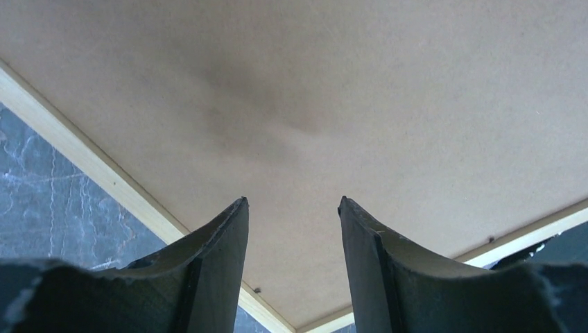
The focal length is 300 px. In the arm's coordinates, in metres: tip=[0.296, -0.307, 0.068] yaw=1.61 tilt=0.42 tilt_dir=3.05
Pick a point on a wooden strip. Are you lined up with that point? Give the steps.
Wooden strip: pixel (21, 98)
Spot straight below the gripper: (290, 160)
Gap right in the image ≈ -0.145 m
Gap up in the image ≈ 0.044 m
Image right, in the arm's axes = (cos(yaw), sin(yaw)) = (cos(1.61), sin(1.61)) = (-0.039, 0.999)
Image up, in the arm's axes = (-sin(yaw), cos(yaw)) = (-0.999, -0.039)
Move = gap right · image right + gap up · image up = -0.145 · (-0.039, 0.999) + 0.044 · (-0.999, -0.039) = (-0.038, -0.147) m
New position = tip + move = (0.296, -0.307) + (-0.038, -0.147) = (0.258, -0.454) m
Length of the move = √((-0.038)² + (-0.147)²) = 0.152 m
Lined up (within 0.02 m)? 0.152 ≥ 0.02, so no
